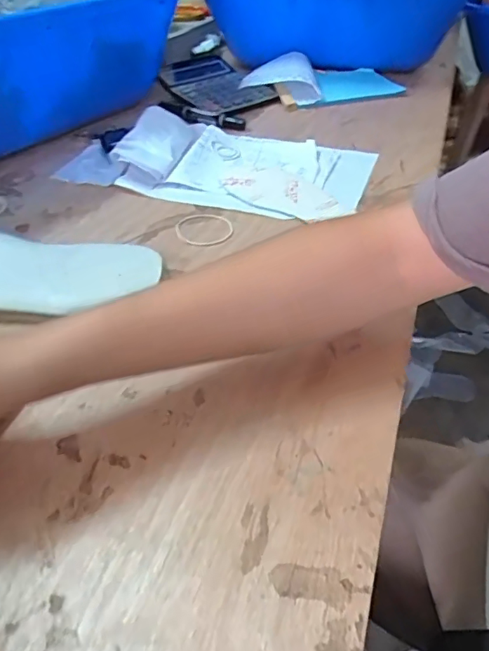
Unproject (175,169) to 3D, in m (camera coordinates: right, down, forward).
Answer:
(-0.076, -0.178, 0.574)

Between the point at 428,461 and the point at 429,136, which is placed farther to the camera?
the point at 429,136

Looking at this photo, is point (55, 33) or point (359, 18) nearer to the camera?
point (55, 33)

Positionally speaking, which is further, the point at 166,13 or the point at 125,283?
the point at 166,13

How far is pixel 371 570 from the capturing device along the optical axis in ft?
0.849

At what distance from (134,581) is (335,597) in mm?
96

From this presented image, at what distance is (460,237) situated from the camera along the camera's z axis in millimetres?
272

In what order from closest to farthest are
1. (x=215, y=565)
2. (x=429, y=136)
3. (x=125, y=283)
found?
(x=215, y=565) < (x=125, y=283) < (x=429, y=136)

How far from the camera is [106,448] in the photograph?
12.75 inches

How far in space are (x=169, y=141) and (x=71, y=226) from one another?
6.79 inches

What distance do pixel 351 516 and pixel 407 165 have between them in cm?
44.7

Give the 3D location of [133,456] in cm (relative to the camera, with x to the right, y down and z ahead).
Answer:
(-6.4, 7.5, 31.9)

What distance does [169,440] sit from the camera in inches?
12.73

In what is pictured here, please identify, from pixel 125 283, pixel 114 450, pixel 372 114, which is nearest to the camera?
pixel 114 450

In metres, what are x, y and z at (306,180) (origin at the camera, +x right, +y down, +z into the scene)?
(0.070, -0.162, 0.555)

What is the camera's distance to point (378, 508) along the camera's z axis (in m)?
0.280

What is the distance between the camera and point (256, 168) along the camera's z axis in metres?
0.579

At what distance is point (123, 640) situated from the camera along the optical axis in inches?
9.79

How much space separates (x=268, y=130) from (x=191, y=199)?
209 mm

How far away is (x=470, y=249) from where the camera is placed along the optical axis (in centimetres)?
27.7

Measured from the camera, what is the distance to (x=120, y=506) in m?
0.295

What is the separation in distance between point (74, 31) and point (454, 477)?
0.586 m

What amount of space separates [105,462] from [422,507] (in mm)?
264
